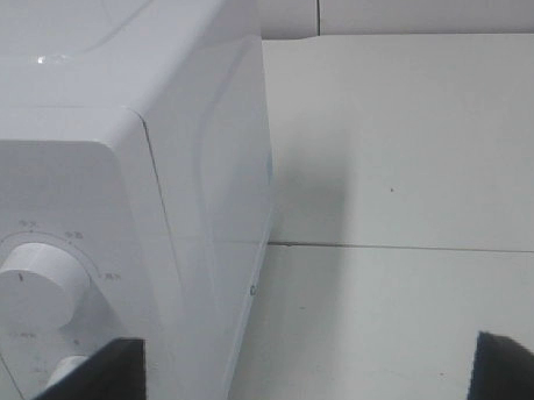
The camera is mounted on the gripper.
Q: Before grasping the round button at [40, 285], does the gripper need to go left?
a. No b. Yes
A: b
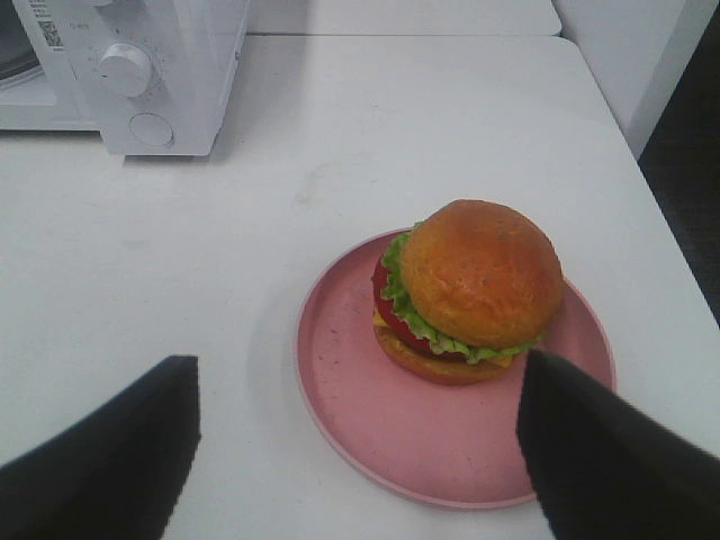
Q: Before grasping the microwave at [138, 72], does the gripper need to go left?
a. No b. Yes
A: b
